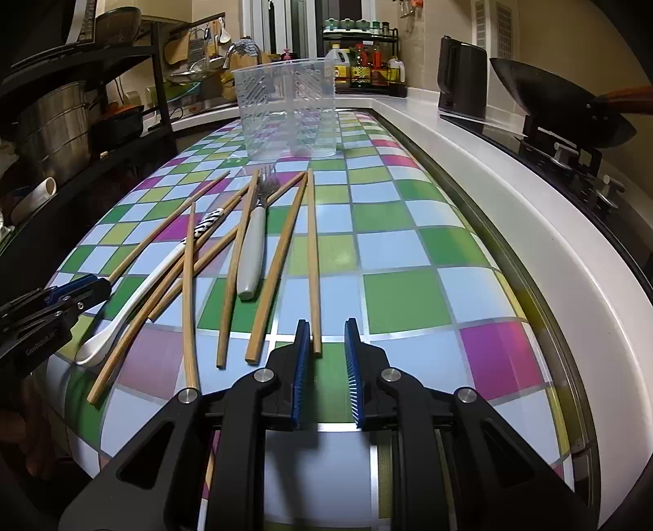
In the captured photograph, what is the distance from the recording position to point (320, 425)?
96mm

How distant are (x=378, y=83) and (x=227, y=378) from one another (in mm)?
1376

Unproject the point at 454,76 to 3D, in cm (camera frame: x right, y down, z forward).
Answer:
(35.9, -53.2, 47.6)

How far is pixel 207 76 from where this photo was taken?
3.110 ft

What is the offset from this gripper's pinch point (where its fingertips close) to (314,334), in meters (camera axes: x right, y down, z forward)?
(-0.007, -0.001, 0.002)

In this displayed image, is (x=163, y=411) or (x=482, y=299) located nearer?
(x=163, y=411)

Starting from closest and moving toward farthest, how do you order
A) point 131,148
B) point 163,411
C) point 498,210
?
point 163,411 < point 498,210 < point 131,148

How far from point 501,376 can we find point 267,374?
11.6 centimetres

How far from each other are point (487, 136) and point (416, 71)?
2.629 ft

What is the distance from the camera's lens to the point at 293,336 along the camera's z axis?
0.431 ft

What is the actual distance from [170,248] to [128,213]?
15.9 cm

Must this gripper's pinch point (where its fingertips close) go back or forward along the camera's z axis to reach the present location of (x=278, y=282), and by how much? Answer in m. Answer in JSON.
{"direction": "forward", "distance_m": 0.032}

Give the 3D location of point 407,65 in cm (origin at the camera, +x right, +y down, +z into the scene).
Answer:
(38.5, -95.4, 85.1)

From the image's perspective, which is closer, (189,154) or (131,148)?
(189,154)

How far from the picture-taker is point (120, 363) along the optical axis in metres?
0.111

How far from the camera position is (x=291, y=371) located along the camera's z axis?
0.083 metres

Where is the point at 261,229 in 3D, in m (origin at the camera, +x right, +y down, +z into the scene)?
(-0.051, -0.030, 0.192)

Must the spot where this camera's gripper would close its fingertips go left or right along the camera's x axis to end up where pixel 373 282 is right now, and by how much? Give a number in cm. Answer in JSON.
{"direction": "right", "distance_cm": 2.9}

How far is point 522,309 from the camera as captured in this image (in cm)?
12.8

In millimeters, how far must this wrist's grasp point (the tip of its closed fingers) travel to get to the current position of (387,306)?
39

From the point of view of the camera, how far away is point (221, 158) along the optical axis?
0.386 metres

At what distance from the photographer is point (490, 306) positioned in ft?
0.434

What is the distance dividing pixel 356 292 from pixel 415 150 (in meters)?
0.336

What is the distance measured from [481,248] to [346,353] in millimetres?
143

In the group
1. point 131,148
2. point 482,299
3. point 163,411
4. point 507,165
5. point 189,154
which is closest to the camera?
point 163,411

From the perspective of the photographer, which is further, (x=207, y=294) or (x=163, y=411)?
(x=207, y=294)

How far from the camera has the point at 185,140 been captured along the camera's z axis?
83.2 centimetres
